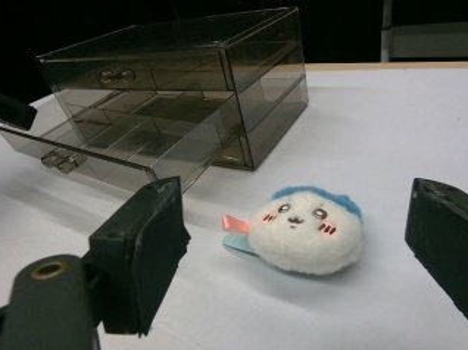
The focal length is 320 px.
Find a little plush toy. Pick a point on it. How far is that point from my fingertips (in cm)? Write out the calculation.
Where the fingertips would meet: at (292, 200), depth ~ 11.2 cm
Little plush toy: at (303, 231), depth ~ 16.4 cm
Ahead = object depth - fingertip depth = 16.4 - 11.2 = 5.2 cm
Right of the fingertips ~ 1.0 cm
Down from the fingertips ~ 2.0 cm
Distance = sqrt(ahead**2 + right**2 + down**2) = sqrt(5.2**2 + 1.0**2 + 2.0**2) = 5.7 cm
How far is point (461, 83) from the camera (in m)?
0.34
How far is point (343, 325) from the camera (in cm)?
15.2
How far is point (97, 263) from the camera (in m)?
0.06
